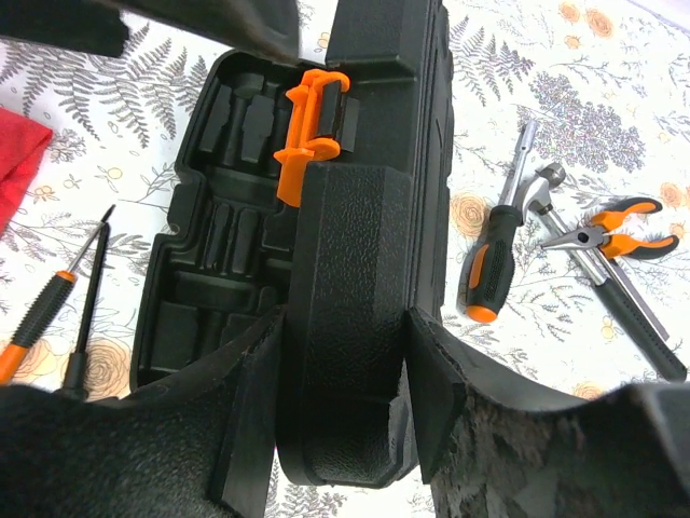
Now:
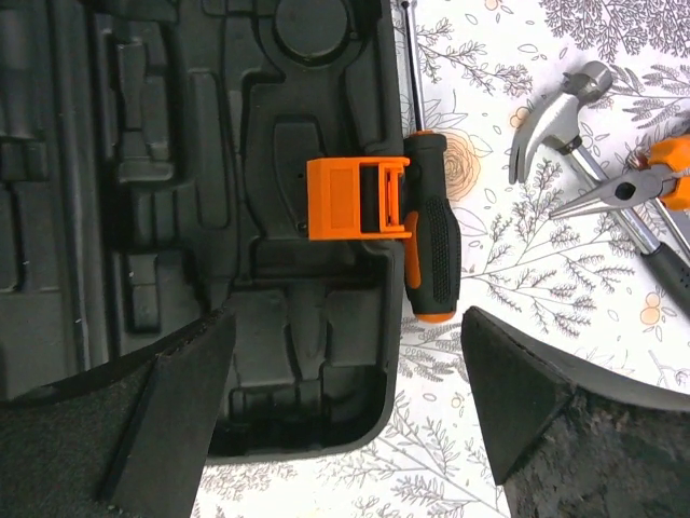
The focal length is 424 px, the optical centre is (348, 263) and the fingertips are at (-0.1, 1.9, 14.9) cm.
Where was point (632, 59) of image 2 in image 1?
[571, 169]
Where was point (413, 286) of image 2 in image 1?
[471, 286]
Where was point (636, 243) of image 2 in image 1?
[591, 278]
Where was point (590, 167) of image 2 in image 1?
[559, 223]
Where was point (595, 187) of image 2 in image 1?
[564, 235]
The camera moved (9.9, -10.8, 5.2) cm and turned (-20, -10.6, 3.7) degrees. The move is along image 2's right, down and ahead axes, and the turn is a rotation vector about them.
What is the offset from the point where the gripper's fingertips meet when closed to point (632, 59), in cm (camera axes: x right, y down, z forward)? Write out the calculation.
In image 1: (571, 169)
Lens distortion: small
Corrected for the turn = (571, 169) rotated by (20, 10.6, -3.7) degrees = (724, -60)
Parallax in y = -60 - 59 = -119 px
Pixels from centre = -60 - 263 = -323 px
Depth = (focal length * move down - pixels from centre * move ahead) / parallax = (424 * (-10.8) - (-323) * 5.2) / (-119) = (-4579.2 - (-1679.6)) / (-119) = -2899.6 / (-119) = 24.4 cm
Right of the camera ~ 16.6 cm
Down from the camera ~ -11.9 cm
Offset = (right, down, depth) - fingertips = (16.6, -11.9, 24.4) - (-0.1, 1.9, 14.9) = (16.7, -13.8, 9.5) cm
Between the fingers? no
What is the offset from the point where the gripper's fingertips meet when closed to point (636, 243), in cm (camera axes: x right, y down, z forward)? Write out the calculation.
In image 1: (591, 278)
Lens distortion: small
Corrected for the turn = (591, 278) rotated by (20, 10.6, -3.7) degrees = (725, 93)
Parallax in y = 93 - 243 = -150 px
Pixels from centre = 93 - 263 = -170 px
Depth = (focal length * move down - pixels from centre * move ahead) / parallax = (424 * (-10.8) - (-170) * 5.2) / (-150) = (-4579.2 - (-884)) / (-150) = -3695.2 / (-150) = 24.6 cm
Right of the camera ~ 16.9 cm
Down from the camera ~ -1.2 cm
Offset = (right, down, depth) - fingertips = (16.9, -1.2, 24.6) - (-0.1, 1.9, 14.9) = (17.0, -3.1, 9.7) cm
Between the fingers? no
